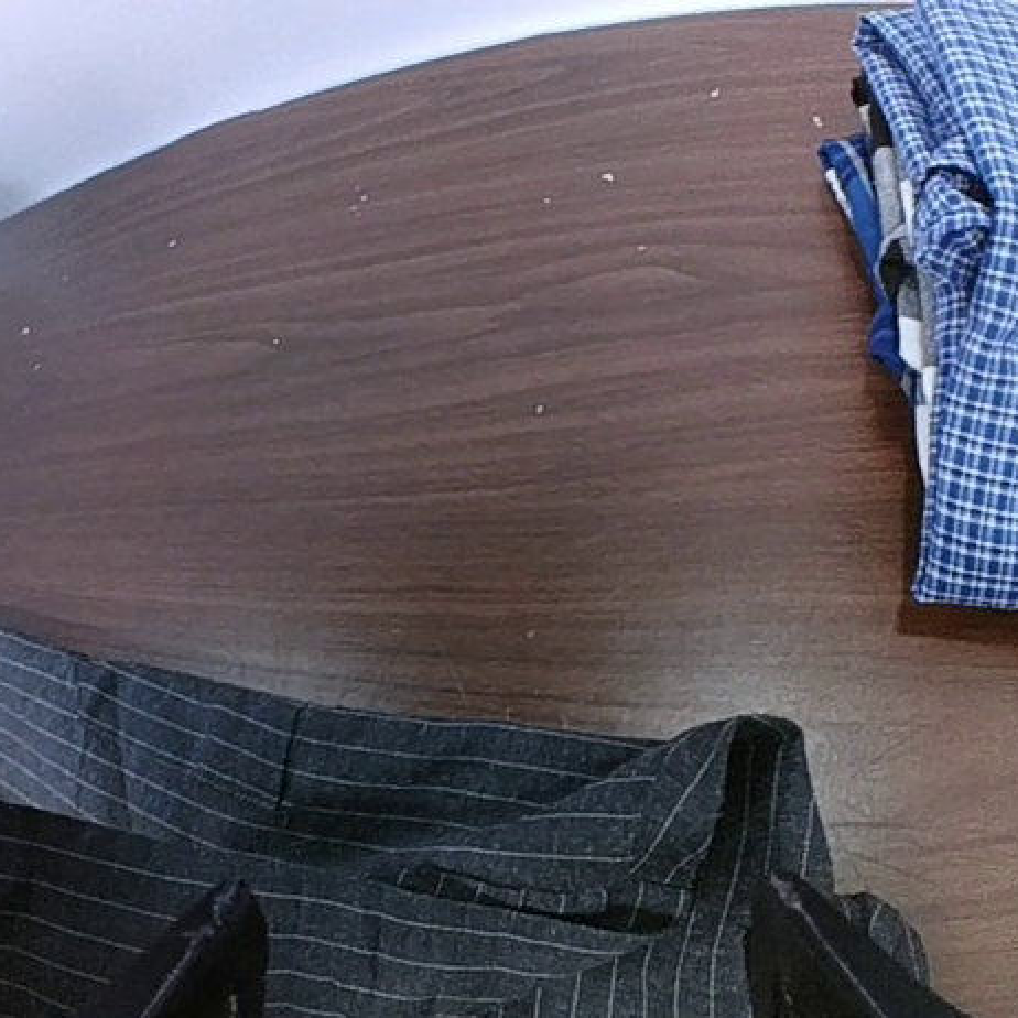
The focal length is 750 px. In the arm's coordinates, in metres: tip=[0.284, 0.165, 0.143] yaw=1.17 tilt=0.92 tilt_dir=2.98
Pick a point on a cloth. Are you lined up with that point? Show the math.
Cloth: pixel (525, 891)
Going straight down, the gripper lands at: (628, 896)
Error right in the image ≈ -0.027 m
Error up in the image ≈ 0.003 m
Image right, in the arm's axes = (cos(yaw), sin(yaw)) = (cos(1.17), sin(1.17)) = (0.390, 0.921)
Image up, in the arm's axes = (-sin(yaw), cos(yaw)) = (-0.921, 0.390)
Move = error right × image right + error up × image up = -0.027 × (0.390, 0.921) + 0.003 × (-0.921, 0.390) = (-0.013, -0.024) m
Goal = tip + move = (0.284, 0.165) + (-0.013, -0.024) = (0.271, 0.141) m
Length of the move = √((-0.013)² + (-0.024)²) = 0.027 m
Lined up (within 0.02 m)? 0.027 ≥ 0.02, so no
